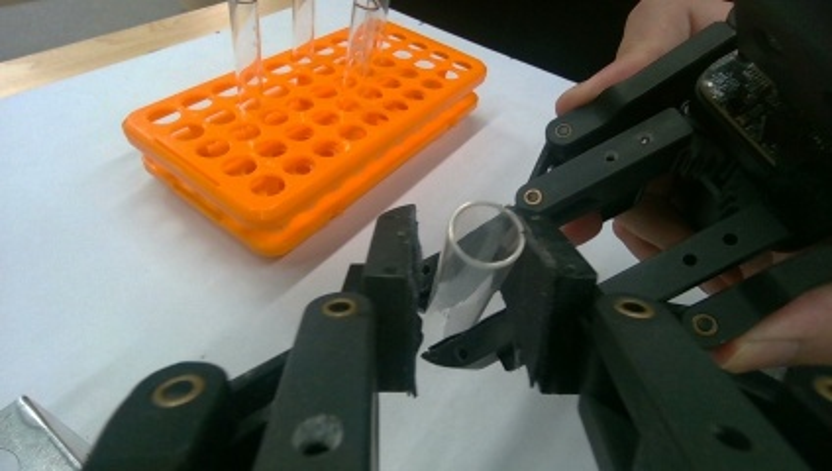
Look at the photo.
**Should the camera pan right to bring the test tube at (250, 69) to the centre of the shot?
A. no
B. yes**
A

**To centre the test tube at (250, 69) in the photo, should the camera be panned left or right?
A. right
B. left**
B

